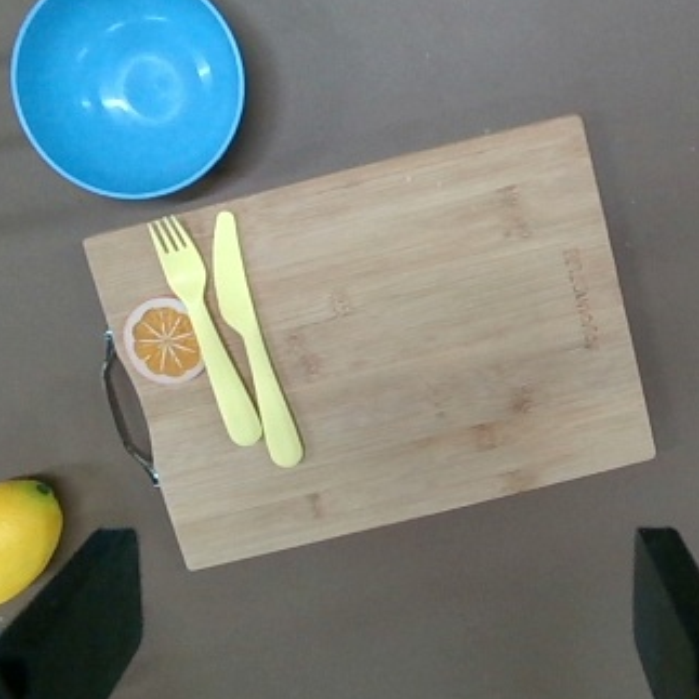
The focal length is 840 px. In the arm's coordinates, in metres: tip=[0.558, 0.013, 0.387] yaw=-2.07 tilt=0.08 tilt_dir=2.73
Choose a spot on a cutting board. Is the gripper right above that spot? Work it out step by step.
Cutting board: pixel (438, 291)
Going straight down, the gripper lands at: (421, 228)
Error right in the image: about 0.010 m
Error up in the image: about -0.041 m
Image right, in the arm's axes = (cos(yaw), sin(yaw)) = (cos(-2.07), sin(-2.07)) = (-0.479, -0.878)
Image up, in the arm's axes = (-sin(yaw), cos(yaw)) = (0.878, -0.479)
Move = error right * image right + error up * image up = 0.010 * (-0.479, -0.878) + (-0.041) * (0.878, -0.479) = (-0.041, 0.011) m
Target = tip + move = (0.558, 0.013) + (-0.041, 0.011) = (0.517, 0.024) m
Distance to move = sqrt((-0.041)^2 + 0.011^2) = 0.042 m
Lined up (within 0.02 m)? 0.042 >= 0.02, so no
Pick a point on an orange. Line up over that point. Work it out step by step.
Orange: pixel (159, 334)
Going straight down, the gripper lands at: (421, 228)
Error right in the image: about -0.170 m
Error up in the image: about -0.063 m
Image right, in the arm's axes = (cos(yaw), sin(yaw)) = (cos(-2.07), sin(-2.07)) = (-0.479, -0.878)
Image up, in the arm's axes = (-sin(yaw), cos(yaw)) = (0.878, -0.479)
Move = error right * image right + error up * image up = -0.170 * (-0.479, -0.878) + (-0.063) * (0.878, -0.479) = (0.026, 0.179) m
Target = tip + move = (0.558, 0.013) + (0.026, 0.179) = (0.584, 0.192) m
Distance to move = sqrt(0.026^2 + 0.179^2) = 0.181 m
Lined up before the move (within 0.02 m)? 0.181 >= 0.02, so no
